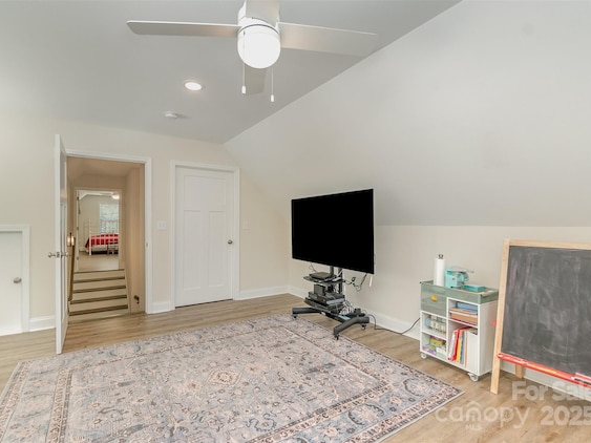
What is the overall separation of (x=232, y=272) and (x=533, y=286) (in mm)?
3537

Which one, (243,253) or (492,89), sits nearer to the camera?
(492,89)

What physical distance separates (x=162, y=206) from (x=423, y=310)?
3.27 meters

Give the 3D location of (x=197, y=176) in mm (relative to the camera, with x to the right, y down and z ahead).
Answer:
(-1381, -629, 4307)

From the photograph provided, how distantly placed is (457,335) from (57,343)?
336cm

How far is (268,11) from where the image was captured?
1.23 metres

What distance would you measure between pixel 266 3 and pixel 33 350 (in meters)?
3.42

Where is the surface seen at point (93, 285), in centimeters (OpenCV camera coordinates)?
(-382, 120, 571)

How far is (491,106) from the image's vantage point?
1.94 metres

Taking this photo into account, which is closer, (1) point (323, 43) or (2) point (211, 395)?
(1) point (323, 43)

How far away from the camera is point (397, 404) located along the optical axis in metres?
1.97

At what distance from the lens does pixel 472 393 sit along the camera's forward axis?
216 cm

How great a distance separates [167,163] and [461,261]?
3575mm

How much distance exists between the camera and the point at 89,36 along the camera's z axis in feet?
6.04

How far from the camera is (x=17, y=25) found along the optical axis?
1.73 meters

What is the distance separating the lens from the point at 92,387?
2.10m

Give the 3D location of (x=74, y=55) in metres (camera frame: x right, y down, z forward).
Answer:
(-1.50, -1.13, 2.04)

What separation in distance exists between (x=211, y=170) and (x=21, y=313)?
2.71 meters

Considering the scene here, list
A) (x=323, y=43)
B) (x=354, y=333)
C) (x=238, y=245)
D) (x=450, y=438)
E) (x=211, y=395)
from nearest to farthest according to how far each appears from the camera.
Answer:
(x=323, y=43) < (x=450, y=438) < (x=211, y=395) < (x=354, y=333) < (x=238, y=245)

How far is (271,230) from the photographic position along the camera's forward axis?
4.93 meters

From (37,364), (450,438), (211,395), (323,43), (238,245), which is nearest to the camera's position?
(323,43)

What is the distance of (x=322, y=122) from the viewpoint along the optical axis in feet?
9.50

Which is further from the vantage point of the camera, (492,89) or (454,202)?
(454,202)
